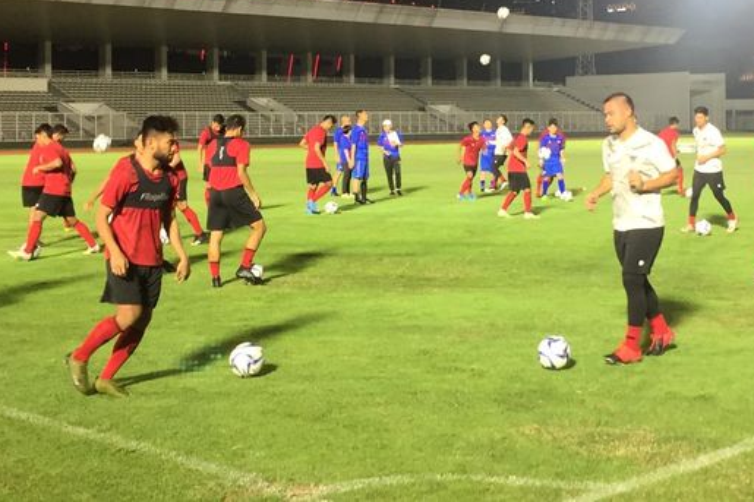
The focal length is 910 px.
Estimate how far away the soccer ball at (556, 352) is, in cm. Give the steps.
Endpoints: (554, 335), (554, 370)
Real span ≈ 27.5 cm
Span in pixels = 370 - 335 = 35 px
Distance = focal length × real span / span in pixels = 910 × 27.5 / 35 = 715.0 cm
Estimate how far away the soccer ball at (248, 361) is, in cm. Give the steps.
Endpoints: (228, 359), (264, 359)
Real span ≈ 28.0 cm
Span in pixels = 264 - 228 = 36 px
Distance = focal length × real span / span in pixels = 910 × 28.0 / 36 = 707.8 cm
